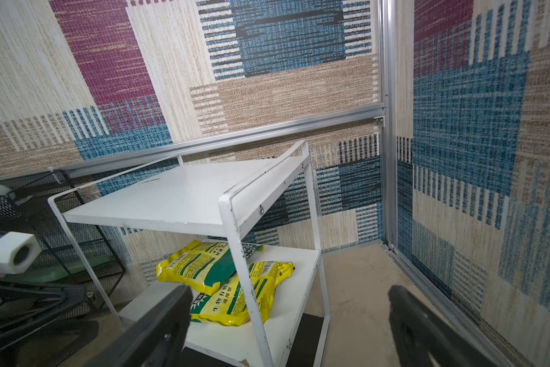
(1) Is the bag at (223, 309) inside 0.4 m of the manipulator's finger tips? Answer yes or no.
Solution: yes
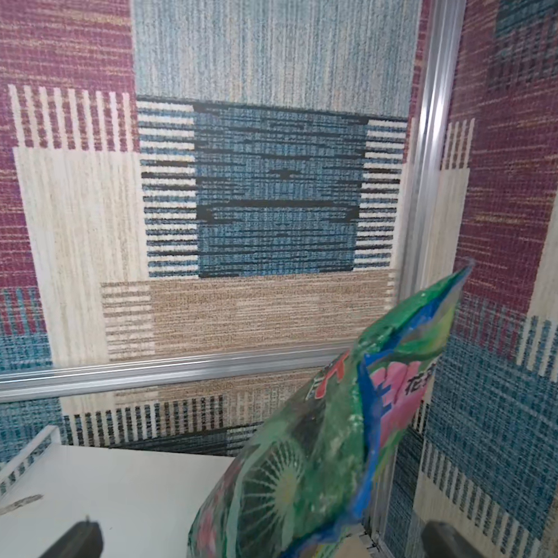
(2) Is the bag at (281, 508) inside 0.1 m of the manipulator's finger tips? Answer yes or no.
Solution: yes
